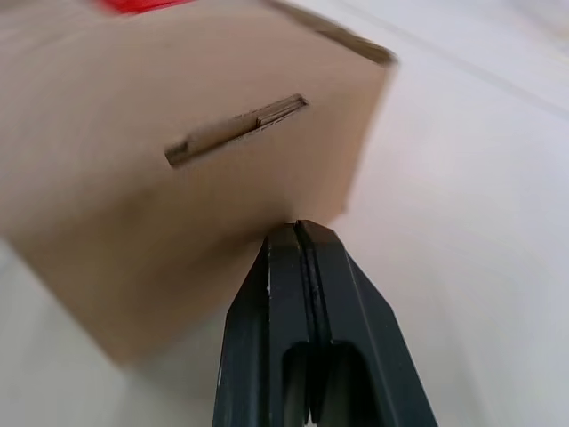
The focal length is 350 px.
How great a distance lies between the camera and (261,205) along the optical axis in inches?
3.30

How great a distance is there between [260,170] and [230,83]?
2.2 centimetres

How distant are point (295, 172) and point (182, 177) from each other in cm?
3.2

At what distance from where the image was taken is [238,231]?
0.275ft

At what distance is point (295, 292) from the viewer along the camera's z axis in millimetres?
63

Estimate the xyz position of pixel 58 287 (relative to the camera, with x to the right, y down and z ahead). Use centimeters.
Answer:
(-3.9, 1.4, 6.1)

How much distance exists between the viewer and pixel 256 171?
75 millimetres

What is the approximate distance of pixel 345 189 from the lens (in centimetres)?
12.0

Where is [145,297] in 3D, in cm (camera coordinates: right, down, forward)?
(-2.9, 1.9, 7.6)

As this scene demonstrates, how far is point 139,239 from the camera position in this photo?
0.214 feet

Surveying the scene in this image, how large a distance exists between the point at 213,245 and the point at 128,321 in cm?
2.5

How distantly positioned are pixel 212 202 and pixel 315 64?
47 millimetres

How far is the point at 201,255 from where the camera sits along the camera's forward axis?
0.262ft

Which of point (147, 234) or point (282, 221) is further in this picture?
point (282, 221)

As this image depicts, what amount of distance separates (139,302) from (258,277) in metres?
0.028

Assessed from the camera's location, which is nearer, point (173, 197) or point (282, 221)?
point (173, 197)

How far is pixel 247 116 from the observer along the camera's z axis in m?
0.072

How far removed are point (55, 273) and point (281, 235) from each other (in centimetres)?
4.4

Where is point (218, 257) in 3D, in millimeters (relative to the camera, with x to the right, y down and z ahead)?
(-14, 12, 84)

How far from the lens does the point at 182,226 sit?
0.230 ft
